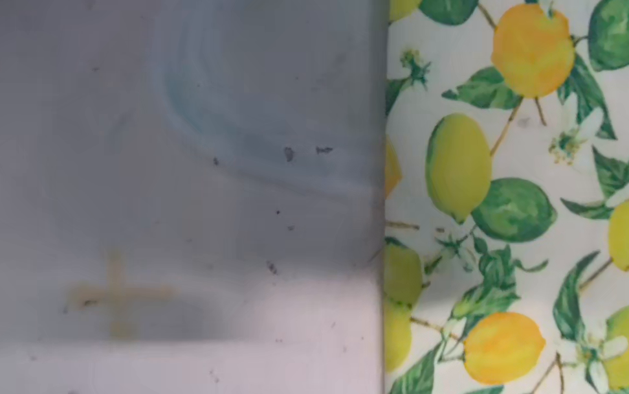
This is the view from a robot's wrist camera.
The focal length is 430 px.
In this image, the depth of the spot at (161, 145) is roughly 4.8 in.
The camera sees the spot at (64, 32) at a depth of 4.6 in.
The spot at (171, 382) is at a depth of 5.2 in.
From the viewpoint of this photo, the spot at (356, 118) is 4.6 in away.
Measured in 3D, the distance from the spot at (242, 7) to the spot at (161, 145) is 1.5 in.
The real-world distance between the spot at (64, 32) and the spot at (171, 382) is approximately 3.4 in.
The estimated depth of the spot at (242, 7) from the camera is 4.5 in.
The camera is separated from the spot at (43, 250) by 5.0 in.
